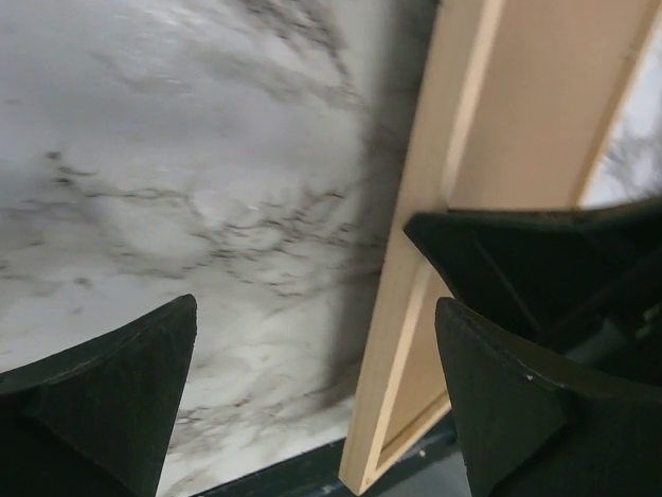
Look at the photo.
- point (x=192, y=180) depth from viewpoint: 18.7cm
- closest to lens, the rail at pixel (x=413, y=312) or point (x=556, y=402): point (x=556, y=402)
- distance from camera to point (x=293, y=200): 22.7cm
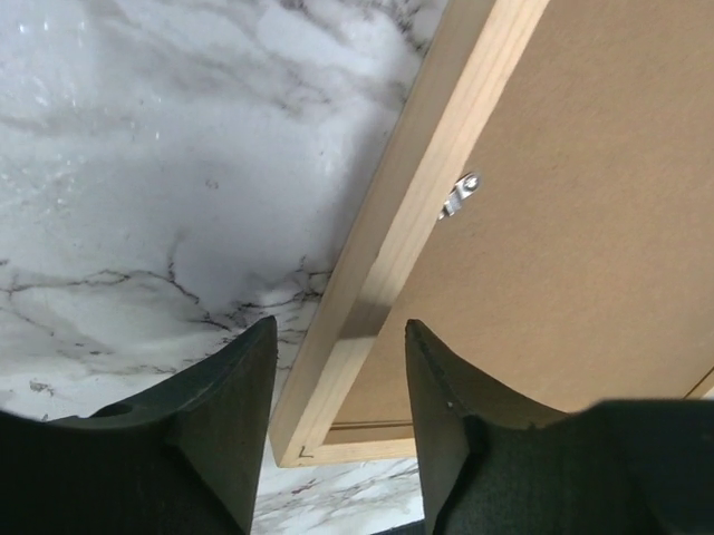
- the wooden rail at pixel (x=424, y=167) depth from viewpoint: 11.9cm
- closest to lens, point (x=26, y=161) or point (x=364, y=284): point (x=26, y=161)
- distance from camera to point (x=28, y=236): 11.1cm
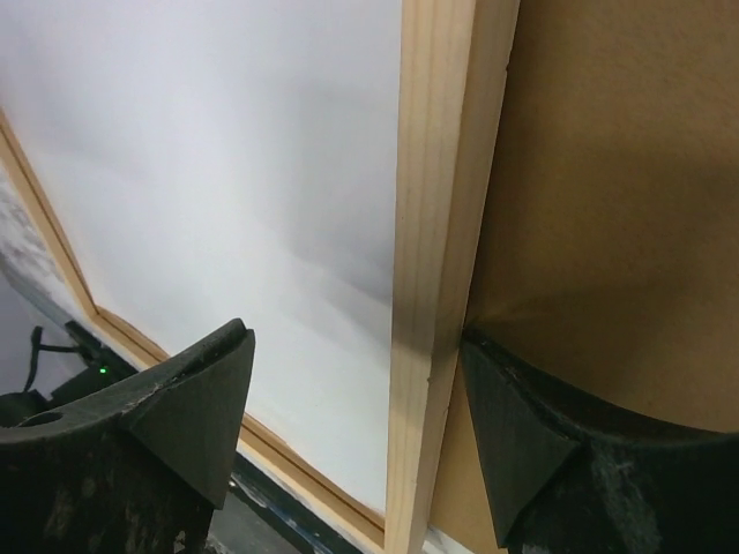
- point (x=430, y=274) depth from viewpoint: 11.4cm
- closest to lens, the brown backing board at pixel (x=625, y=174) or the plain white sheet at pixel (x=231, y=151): the brown backing board
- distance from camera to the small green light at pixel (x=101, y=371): 50.6cm
